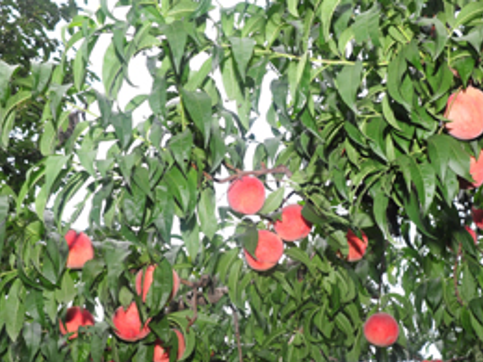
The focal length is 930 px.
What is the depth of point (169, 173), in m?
1.429
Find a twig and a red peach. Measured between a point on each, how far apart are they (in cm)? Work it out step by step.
Twig: at (253, 173), depth ≈ 170.7 cm
Red peach: at (469, 114), depth ≈ 138.0 cm
Offset across the image ≈ 33.7 cm
Depth offset = 170.7 − 138.0 = 32.7 cm
Distance = √(offset across the image² + depth offset²) = √(33.7² + 32.7²) = 47.0 cm
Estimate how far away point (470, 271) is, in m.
1.883
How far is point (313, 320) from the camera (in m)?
2.001
